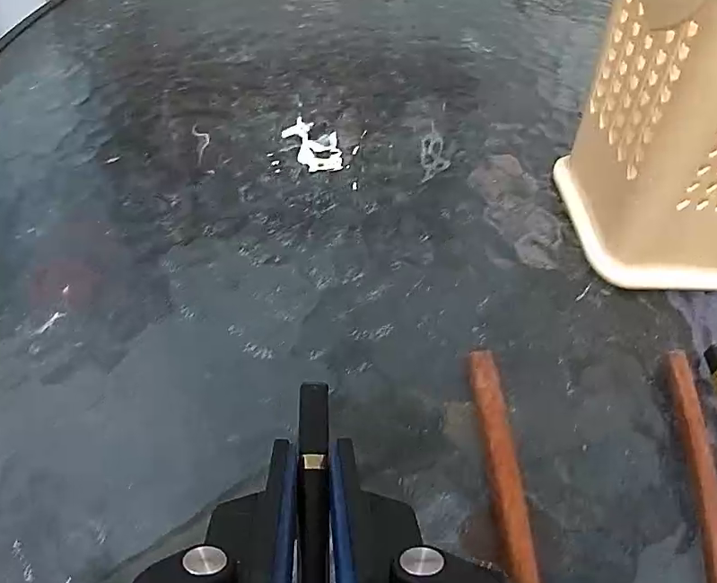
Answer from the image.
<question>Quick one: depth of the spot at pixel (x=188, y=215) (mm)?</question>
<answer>179 millimetres.</answer>
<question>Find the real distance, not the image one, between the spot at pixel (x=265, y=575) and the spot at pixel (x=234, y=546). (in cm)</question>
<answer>It's about 0.9 centimetres.</answer>
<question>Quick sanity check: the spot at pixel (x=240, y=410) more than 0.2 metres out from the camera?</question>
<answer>no</answer>
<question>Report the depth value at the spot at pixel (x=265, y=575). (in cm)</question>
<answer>Close to 7.3 centimetres.</answer>
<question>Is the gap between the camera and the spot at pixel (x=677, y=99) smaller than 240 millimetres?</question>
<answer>yes</answer>
